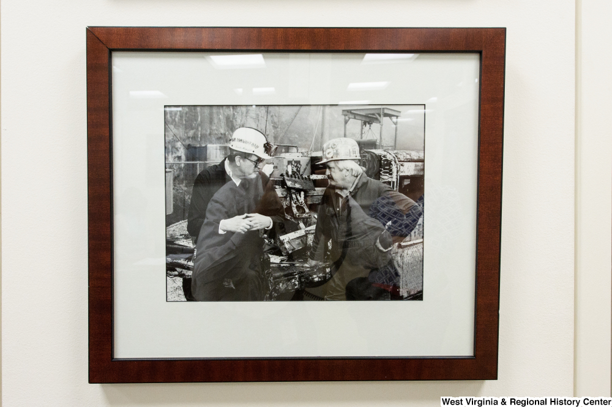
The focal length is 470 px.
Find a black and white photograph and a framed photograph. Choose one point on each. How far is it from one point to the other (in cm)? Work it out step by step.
Black and white photograph: pixel (294, 203), depth: about 57.0 cm
Framed photograph: pixel (294, 204), depth: about 57.0 cm
Gap across the image: about 0.1 cm
Depth gap = 57.0 - 57.0 = 0.0 cm
Total distance = sqrt(gap across the image^2 + depth gap^2) = sqrt(0.1^2 + 0.0^2) = 0.1 cm
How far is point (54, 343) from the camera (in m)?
0.60
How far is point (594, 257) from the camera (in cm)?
60.1
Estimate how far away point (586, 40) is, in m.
0.60
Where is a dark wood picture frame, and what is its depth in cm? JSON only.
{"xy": [294, 42], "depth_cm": 57.0}
